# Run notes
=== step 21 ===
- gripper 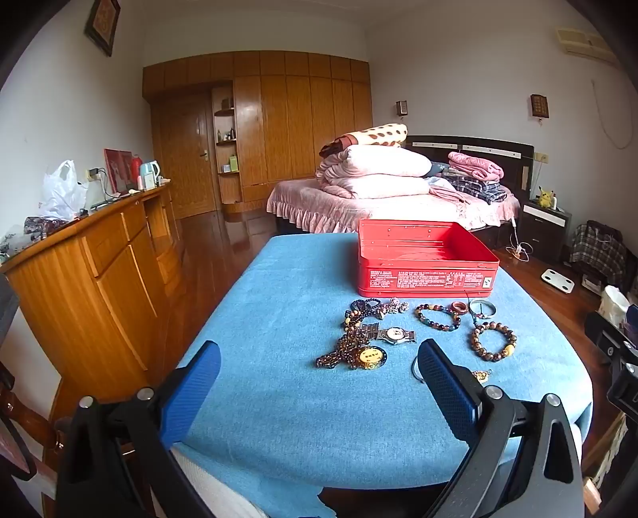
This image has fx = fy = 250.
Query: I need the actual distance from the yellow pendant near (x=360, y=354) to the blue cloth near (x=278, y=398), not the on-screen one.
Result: Approx. 0.11 meters
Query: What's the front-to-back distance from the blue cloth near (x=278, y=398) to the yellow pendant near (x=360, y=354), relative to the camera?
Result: Approx. 0.04 meters
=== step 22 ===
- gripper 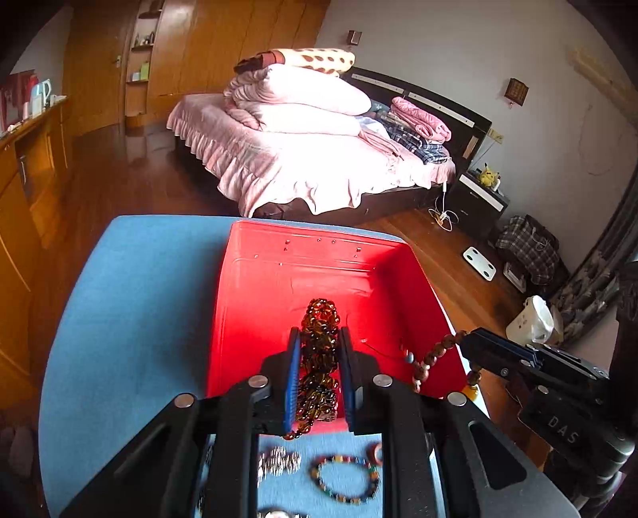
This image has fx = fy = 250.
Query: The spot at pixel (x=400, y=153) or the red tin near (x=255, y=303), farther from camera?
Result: The spot at pixel (x=400, y=153)
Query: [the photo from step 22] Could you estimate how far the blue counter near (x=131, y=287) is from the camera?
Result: Approx. 0.25 meters
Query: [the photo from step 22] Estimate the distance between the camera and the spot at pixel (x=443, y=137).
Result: Approx. 1.38 meters
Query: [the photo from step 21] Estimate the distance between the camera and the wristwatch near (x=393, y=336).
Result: Approx. 0.30 meters
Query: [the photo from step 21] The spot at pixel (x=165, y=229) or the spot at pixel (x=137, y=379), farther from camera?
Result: The spot at pixel (x=165, y=229)
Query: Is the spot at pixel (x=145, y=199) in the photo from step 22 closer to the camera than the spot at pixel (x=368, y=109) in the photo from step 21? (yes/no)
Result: Yes
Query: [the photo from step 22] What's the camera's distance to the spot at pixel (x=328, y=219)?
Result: Approx. 1.15 meters
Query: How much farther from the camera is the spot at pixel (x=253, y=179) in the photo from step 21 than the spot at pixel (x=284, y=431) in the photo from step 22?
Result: 3.19 meters
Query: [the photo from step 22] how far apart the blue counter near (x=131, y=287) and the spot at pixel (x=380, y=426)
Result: Approx. 0.32 meters
